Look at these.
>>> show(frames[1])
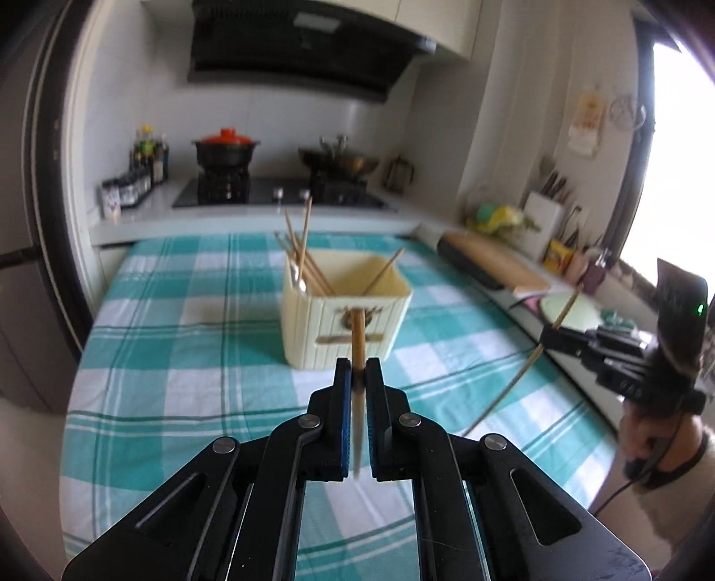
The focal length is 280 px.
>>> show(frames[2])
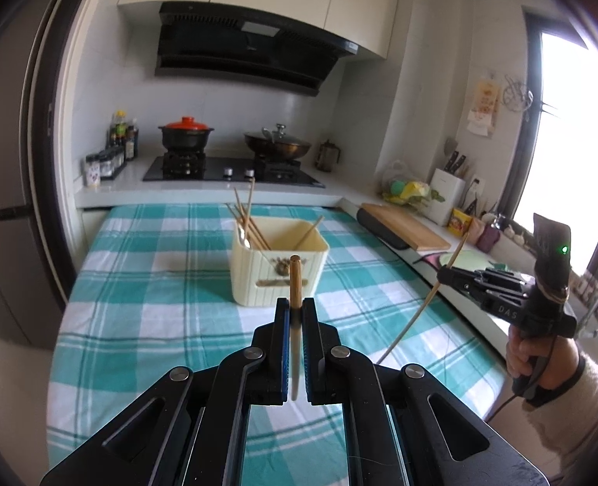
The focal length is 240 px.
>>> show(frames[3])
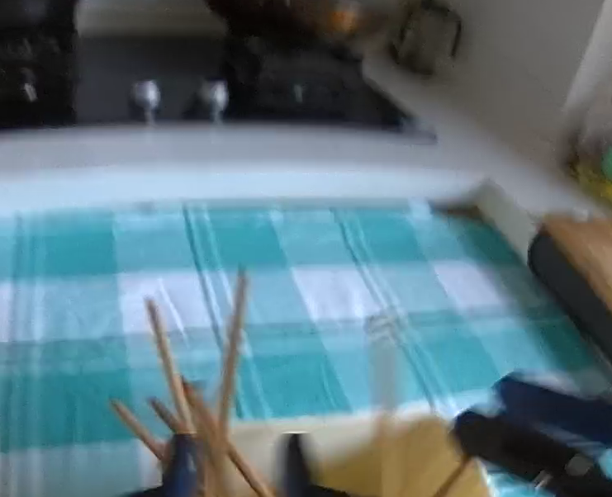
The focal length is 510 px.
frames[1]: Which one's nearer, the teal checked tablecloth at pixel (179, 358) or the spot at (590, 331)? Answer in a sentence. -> Comparing the teal checked tablecloth at pixel (179, 358) and the spot at (590, 331), the smaller distance from the camera belongs to the spot at (590, 331).
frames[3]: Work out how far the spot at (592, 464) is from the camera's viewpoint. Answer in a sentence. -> From the look of it, the spot at (592, 464) is 12.9cm from the camera.
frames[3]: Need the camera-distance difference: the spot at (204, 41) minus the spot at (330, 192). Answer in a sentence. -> Taking the spot at (330, 192) as the reference, the spot at (204, 41) is farther away by 28.0cm.
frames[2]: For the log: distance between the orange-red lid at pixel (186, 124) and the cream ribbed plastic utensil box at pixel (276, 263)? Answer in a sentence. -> Measured in 3D, the distance from the orange-red lid at pixel (186, 124) to the cream ribbed plastic utensil box at pixel (276, 263) is 79.4cm.
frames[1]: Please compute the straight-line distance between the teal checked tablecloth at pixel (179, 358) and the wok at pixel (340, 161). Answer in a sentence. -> A string stretched from the teal checked tablecloth at pixel (179, 358) to the wok at pixel (340, 161) would measure 78.3cm.
